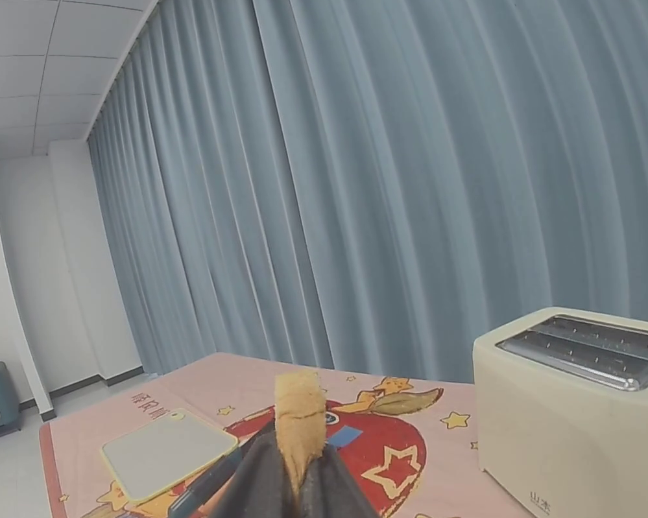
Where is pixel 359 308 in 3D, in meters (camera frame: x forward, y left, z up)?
(1.285, -0.136, -0.191)

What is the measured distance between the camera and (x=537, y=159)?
775 mm

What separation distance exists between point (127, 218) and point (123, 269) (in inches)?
26.73

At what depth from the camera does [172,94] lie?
183.8 cm

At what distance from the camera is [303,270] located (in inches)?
54.26

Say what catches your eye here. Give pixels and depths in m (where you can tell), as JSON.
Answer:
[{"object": "bread", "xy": [300, 415], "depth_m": 0.083}, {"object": "toaster", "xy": [603, 431]}]

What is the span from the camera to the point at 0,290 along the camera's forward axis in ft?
7.571

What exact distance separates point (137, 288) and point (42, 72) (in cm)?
208.5

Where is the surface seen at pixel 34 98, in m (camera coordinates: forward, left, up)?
(2.187, 2.535, 1.459)

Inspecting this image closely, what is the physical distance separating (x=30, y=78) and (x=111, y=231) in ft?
5.646

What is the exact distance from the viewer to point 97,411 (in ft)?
2.311

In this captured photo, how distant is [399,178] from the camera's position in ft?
3.408

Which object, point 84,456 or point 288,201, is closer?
point 84,456

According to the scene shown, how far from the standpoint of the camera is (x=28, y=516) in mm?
1106

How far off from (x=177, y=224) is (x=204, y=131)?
27.44 inches

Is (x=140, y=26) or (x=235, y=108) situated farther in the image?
(x=140, y=26)

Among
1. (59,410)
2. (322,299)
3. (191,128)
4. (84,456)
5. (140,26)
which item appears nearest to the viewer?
(84,456)

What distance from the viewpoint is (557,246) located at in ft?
2.578
